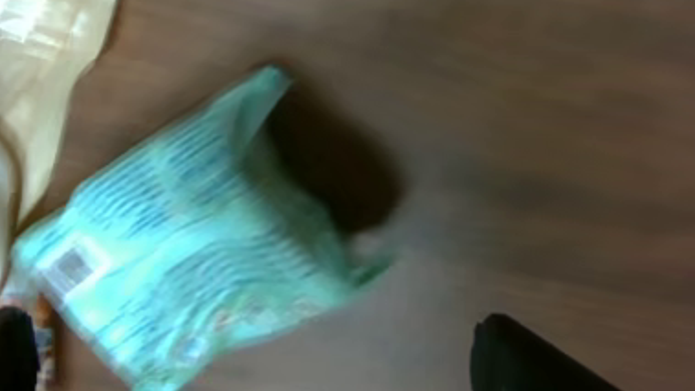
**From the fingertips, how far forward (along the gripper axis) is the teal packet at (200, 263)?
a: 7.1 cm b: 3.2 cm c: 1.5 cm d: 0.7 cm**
a

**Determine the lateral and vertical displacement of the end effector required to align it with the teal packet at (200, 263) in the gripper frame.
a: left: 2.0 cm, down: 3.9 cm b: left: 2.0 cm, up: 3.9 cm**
a

